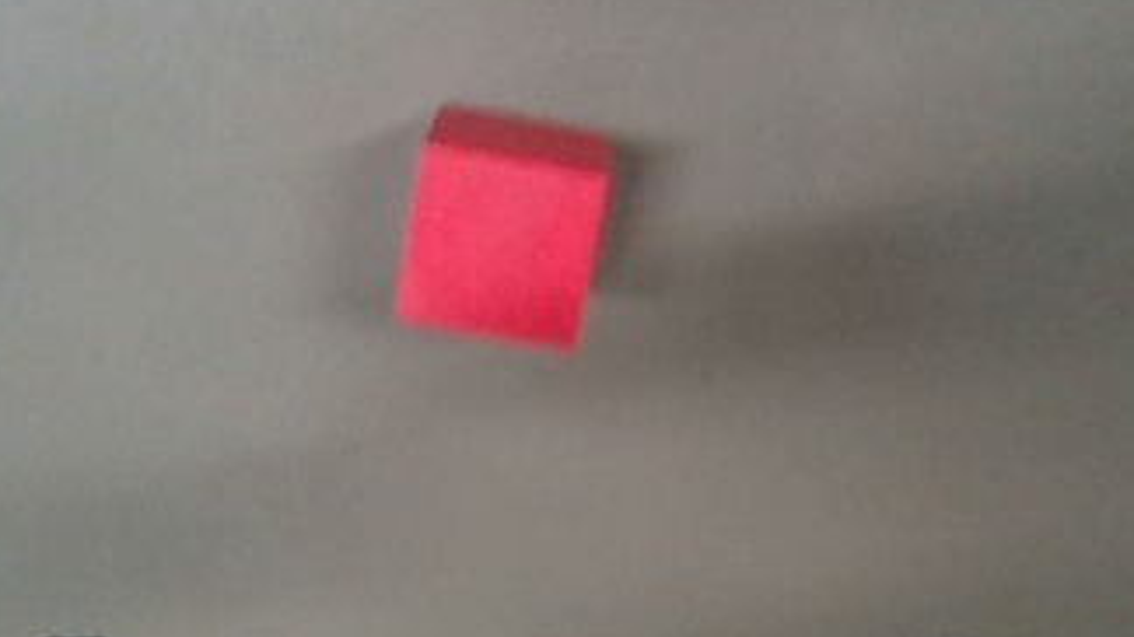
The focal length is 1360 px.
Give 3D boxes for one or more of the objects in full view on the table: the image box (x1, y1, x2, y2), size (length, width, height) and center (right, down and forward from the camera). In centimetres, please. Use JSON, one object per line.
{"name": "red cube", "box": [392, 105, 609, 350], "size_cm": [4.0, 3.7, 3.1], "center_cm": [-1.2, -2.0, 27.4]}

